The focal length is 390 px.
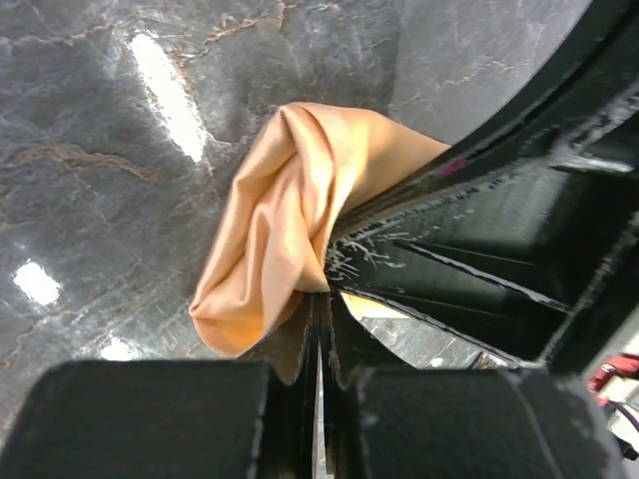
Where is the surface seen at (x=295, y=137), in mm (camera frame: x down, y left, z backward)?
(-27, 8, -103)

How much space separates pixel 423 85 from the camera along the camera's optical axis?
14.4cm

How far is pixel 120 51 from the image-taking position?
0.084 m

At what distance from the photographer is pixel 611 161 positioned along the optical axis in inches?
3.28

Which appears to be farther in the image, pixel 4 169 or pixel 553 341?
pixel 553 341

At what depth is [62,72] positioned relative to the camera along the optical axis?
0.264 feet

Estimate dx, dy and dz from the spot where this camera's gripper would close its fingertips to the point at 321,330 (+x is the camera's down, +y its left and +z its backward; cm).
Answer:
(0.4, -0.1, 5.2)

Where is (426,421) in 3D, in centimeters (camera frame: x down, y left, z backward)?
(1.4, -0.8, -3.1)

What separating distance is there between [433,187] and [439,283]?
3.3 cm

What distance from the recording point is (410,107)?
146mm

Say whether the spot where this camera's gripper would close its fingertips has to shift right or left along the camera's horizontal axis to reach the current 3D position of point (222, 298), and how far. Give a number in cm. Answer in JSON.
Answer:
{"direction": "left", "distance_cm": 3.1}

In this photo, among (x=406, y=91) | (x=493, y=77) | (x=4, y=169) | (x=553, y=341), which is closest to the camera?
(x=4, y=169)

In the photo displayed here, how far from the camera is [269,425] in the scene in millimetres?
38

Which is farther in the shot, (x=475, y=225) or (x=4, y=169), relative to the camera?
(x=475, y=225)

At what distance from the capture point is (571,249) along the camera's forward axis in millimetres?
105

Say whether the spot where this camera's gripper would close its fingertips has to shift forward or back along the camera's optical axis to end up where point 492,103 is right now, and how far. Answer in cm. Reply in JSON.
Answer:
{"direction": "forward", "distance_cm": 2.6}

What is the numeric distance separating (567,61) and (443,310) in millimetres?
77

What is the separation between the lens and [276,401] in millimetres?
40

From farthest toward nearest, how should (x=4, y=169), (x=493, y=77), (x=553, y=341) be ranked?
(x=493, y=77), (x=553, y=341), (x=4, y=169)

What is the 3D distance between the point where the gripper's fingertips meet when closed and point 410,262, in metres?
0.042

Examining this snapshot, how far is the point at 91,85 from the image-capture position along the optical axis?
0.084 meters

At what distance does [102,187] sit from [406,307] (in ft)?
0.304

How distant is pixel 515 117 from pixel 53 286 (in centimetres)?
13.1

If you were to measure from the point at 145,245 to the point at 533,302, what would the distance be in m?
0.115

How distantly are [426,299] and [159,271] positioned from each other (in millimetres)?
84

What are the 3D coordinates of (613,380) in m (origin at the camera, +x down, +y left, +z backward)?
(0.035, -0.073, -0.098)

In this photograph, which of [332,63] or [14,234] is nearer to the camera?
[14,234]
